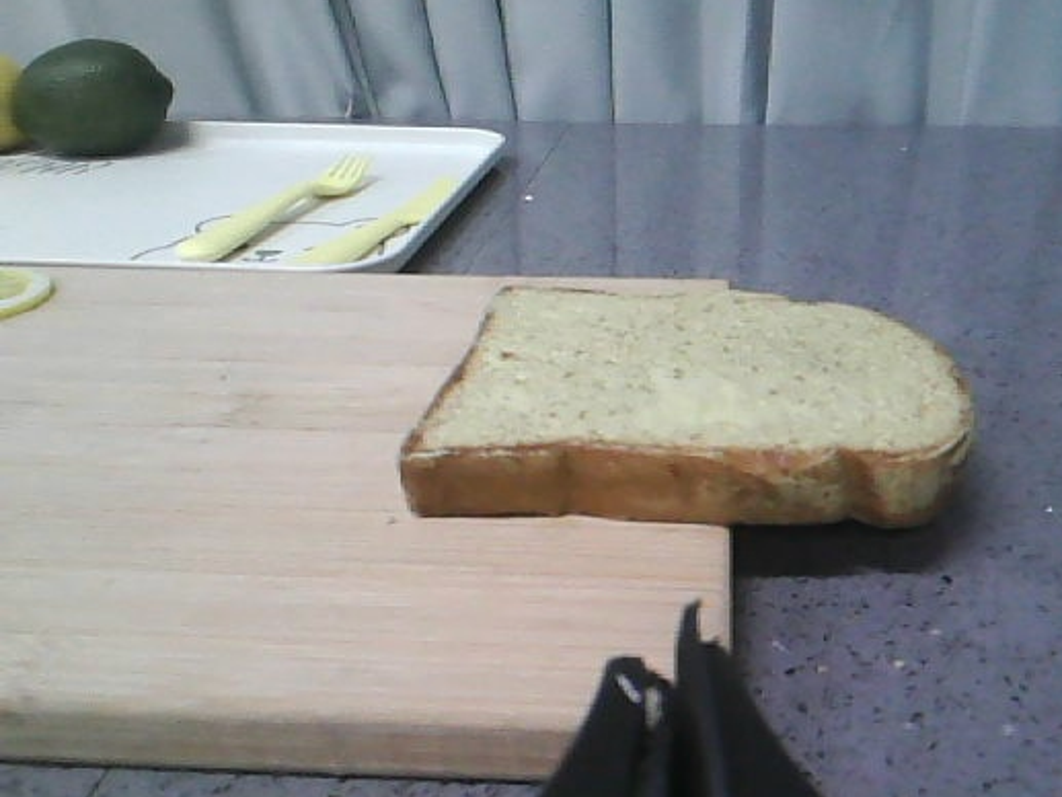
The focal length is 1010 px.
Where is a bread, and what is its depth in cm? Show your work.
Position in the image: (699, 405)
Edge pixels: (440, 396), (972, 414)
Size in pixels = √((972 − 440)² + (414 − 396)²) = 532 px
True size ≈ 13.9 cm
Distance = focal length × true size / size in pixels = 1010 × 13.9 / 532 = 26.4 cm
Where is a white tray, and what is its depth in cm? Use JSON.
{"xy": [122, 187], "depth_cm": 56.4}
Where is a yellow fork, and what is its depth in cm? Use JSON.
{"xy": [280, 204], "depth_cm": 50.6}
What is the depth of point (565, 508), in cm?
24.9
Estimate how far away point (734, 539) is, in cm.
27.1
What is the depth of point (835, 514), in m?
0.250
